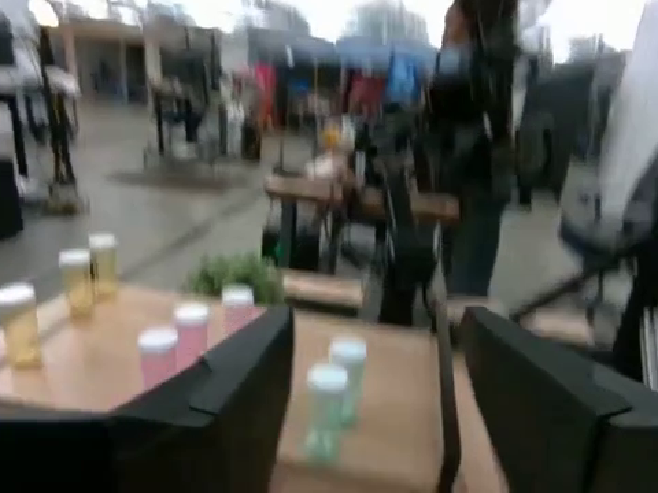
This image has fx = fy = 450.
[request] Taking the blue-green bottles seen at (333, 388) as the reference, how far behind it is the surface at (320, 33) in depth?
[reply] ~470 cm
[request] Say the depth of the surface at (262, 122).
[reply] ~536 cm
[request] Which one is deeper in the image, the surface at (246, 70) or the surface at (59, 233)?
[reply] The surface at (246, 70)
[request] I need to know: is the surface at (502, 340) nearer the camera than the surface at (95, 206) is?
[reply] Yes
[request] what is distance of the surface at (139, 62) to the camera
[reply] ~540 cm
